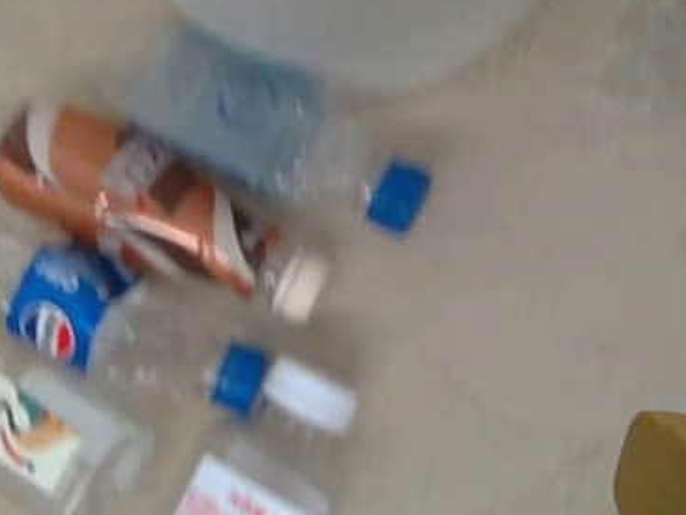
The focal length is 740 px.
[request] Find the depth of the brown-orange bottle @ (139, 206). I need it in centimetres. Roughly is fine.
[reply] 32 centimetres.
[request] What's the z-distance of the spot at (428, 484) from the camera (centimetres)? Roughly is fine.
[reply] 34 centimetres.
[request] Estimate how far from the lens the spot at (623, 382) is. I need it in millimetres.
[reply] 341 millimetres.
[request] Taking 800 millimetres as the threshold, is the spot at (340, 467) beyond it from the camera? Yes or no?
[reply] No.
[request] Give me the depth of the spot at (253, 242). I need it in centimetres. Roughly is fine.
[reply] 33 centimetres.
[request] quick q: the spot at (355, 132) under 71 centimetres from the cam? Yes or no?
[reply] Yes.
